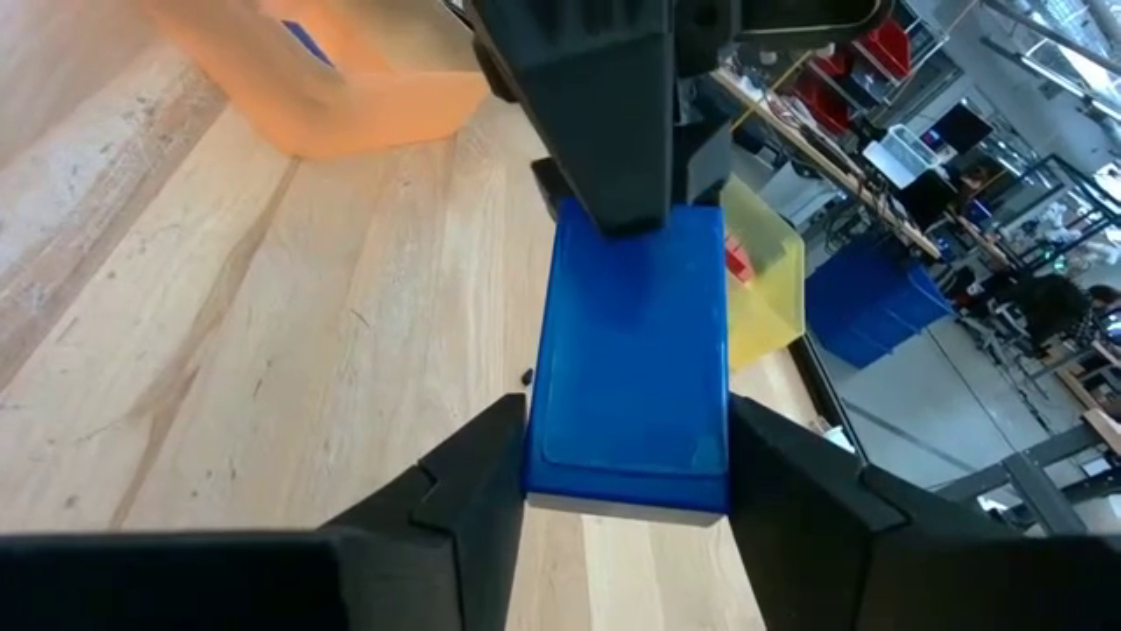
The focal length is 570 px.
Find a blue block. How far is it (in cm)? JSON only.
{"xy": [627, 411], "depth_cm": 9.6}
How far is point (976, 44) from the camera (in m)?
4.77
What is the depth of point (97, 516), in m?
0.17
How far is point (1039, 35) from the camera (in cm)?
452.4
